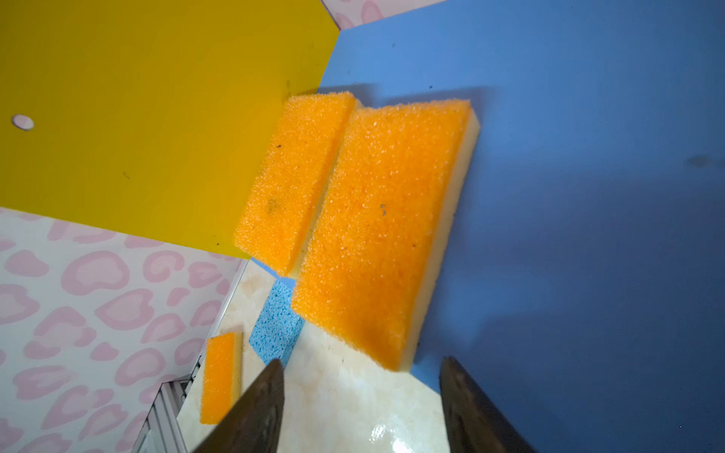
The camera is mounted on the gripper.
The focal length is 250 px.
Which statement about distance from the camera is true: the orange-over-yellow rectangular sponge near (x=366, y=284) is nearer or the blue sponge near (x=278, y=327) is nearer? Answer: the orange-over-yellow rectangular sponge is nearer
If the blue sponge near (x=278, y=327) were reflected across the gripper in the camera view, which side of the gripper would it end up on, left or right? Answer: right
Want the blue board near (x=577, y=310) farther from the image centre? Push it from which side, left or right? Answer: left
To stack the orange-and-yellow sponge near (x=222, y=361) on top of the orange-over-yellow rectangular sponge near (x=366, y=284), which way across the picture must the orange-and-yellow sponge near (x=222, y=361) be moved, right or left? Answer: right
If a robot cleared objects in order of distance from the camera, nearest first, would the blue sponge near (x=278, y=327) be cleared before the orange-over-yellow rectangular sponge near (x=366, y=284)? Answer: no
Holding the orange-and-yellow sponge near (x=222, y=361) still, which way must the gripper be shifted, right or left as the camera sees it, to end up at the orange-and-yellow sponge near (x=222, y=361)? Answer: left
